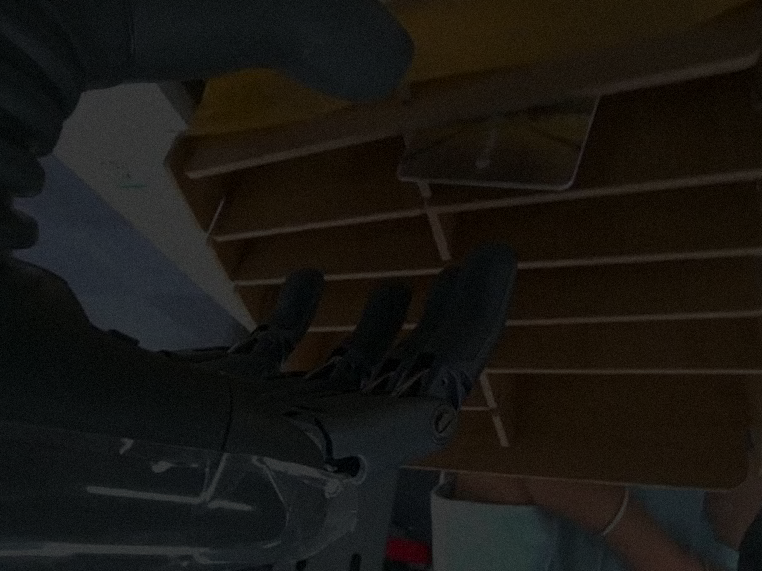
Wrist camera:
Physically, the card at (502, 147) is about 5.7 centimetres in length.
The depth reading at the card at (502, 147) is 16.5 centimetres.
